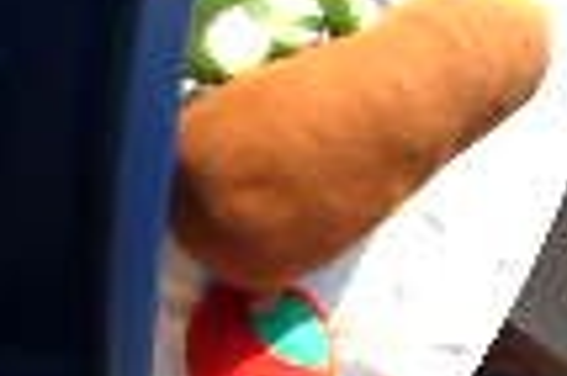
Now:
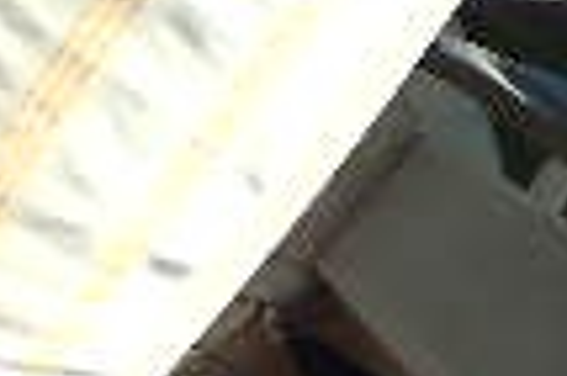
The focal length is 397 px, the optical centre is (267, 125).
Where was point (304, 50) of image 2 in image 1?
[553, 141]
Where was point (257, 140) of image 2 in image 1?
[540, 190]
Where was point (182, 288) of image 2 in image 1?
[511, 282]
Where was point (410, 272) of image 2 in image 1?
out of view
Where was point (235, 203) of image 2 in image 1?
[532, 226]
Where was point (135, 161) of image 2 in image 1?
[503, 213]
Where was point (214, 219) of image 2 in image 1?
[525, 237]
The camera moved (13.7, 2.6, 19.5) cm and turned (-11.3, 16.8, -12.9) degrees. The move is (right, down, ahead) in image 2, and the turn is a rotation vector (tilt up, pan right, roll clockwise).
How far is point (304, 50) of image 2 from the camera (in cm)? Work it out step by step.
Match in image 1: (553, 141)
Lens distortion: too large to triangulate
Estimated depth ~ 16.9 cm
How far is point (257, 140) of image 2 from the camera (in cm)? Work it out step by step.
Match in image 1: (540, 190)
Lens distortion: too large to triangulate
Estimated depth ~ 17.8 cm
